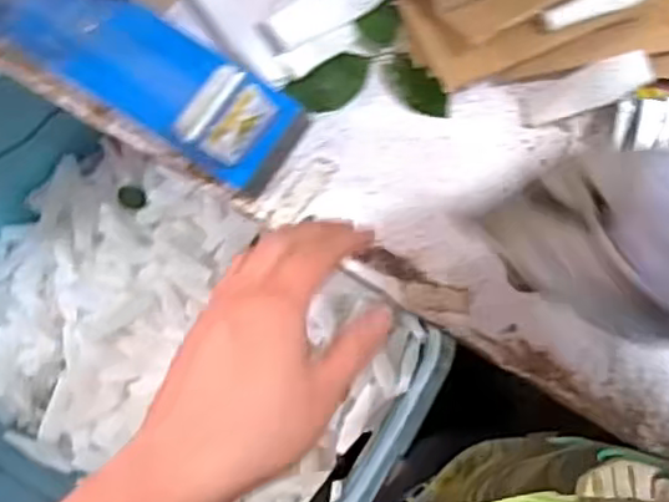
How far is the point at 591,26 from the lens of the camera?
0.427 metres

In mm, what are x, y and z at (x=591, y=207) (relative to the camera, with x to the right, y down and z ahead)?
(103, -17, 296)

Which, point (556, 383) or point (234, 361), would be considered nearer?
point (234, 361)

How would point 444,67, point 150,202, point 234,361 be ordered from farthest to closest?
1. point 150,202
2. point 444,67
3. point 234,361

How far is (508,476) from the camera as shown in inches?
14.21

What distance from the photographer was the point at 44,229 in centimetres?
124.0

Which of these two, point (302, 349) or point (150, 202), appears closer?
point (302, 349)

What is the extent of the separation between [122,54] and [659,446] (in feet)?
1.336

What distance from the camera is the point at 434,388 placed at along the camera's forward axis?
936mm

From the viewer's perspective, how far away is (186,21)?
0.509 meters

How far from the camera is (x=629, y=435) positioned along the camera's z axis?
0.465 meters

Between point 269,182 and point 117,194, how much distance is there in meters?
0.751

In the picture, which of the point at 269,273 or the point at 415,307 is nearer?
the point at 269,273

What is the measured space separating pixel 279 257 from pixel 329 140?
0.155 m

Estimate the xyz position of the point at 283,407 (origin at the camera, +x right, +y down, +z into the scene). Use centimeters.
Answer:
(-1.7, 6.4, 34.2)

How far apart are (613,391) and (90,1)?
0.390m

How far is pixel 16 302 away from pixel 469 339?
2.895 feet

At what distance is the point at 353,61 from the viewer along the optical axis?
1.631 ft

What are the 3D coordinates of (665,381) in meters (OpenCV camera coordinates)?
(0.210, 0.086, 0.466)

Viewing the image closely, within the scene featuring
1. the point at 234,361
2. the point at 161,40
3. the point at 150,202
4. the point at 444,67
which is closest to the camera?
the point at 234,361

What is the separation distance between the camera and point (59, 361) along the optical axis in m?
1.183

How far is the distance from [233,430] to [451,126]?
248 millimetres

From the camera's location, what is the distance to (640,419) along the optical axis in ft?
1.524
